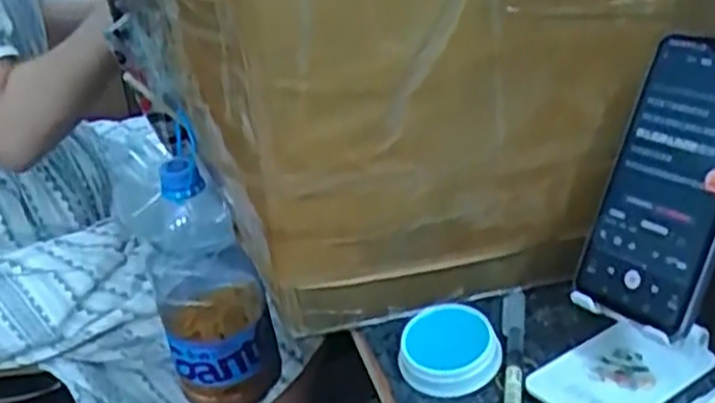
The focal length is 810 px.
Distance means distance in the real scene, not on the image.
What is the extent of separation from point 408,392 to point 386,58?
19.9 centimetres

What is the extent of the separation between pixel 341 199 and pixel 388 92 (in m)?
0.07

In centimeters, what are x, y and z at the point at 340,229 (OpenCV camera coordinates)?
(-1.1, 1.8, 51.8)

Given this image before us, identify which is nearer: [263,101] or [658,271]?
[658,271]

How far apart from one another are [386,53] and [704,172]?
18.7 cm

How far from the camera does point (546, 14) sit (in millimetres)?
479

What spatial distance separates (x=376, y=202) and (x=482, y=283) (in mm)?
105

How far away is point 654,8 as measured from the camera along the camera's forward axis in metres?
0.48

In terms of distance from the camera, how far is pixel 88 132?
122.3 cm

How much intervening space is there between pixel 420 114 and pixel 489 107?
0.04 metres

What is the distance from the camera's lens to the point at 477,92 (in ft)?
1.59

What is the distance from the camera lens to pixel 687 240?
1.420 ft

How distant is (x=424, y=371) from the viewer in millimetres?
483

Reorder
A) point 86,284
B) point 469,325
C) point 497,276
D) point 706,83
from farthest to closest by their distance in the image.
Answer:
point 86,284 > point 497,276 > point 469,325 > point 706,83

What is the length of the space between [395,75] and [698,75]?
0.552 ft

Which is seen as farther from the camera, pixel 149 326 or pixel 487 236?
pixel 149 326

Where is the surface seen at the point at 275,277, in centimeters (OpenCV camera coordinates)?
(-5.6, 5.2, 55.5)

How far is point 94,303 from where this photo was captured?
0.94 m

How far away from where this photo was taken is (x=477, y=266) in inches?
21.28

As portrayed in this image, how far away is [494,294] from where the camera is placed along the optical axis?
1.840 feet

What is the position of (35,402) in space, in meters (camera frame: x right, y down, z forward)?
(-0.375, 0.235, 0.957)

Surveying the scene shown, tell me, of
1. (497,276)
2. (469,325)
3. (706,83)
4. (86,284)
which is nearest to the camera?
(706,83)
